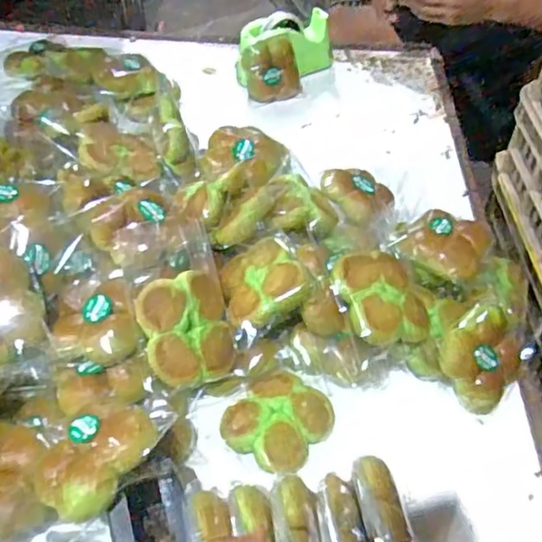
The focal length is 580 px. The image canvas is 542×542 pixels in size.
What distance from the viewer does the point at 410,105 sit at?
1.157 m

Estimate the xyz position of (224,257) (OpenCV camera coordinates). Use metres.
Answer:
(-0.061, -0.017, 0.757)

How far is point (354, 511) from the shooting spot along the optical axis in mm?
562

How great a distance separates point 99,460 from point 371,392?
356 millimetres

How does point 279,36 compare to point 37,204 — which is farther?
point 279,36

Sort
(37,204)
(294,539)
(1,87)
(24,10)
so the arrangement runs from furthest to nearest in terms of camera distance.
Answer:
(24,10) > (1,87) > (37,204) > (294,539)

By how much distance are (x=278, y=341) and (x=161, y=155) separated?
0.354 metres

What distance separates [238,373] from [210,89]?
68.1 centimetres

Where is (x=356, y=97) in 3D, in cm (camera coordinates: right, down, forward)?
(17.2, -34.9, 116.7)

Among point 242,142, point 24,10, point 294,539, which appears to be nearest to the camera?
point 294,539

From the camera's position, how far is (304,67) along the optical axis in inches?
46.96

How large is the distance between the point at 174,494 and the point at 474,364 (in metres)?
0.376

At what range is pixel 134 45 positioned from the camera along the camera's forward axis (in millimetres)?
1270

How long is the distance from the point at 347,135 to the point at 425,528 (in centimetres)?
70.5

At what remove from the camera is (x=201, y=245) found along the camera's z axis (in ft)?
2.394

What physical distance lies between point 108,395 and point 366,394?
1.053ft

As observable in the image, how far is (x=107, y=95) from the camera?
1.029 metres

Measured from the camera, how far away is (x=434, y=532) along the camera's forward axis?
2.051ft

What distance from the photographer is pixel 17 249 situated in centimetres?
68.0

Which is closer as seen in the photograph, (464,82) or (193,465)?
(193,465)

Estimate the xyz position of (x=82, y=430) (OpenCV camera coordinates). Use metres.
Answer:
(-0.183, 0.155, 0.563)

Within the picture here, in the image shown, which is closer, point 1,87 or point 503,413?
point 503,413

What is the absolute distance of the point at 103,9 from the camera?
1.653 metres
